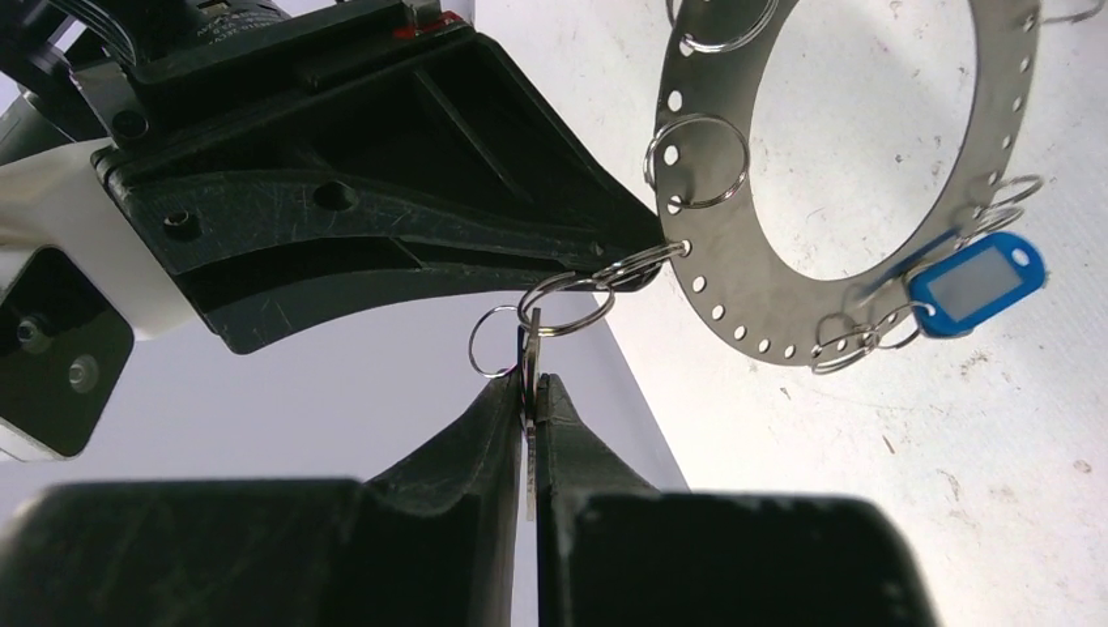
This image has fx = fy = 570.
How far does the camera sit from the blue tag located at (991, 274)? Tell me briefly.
About 17.3 cm.
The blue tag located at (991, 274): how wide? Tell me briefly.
Looks like 2.2 cm.
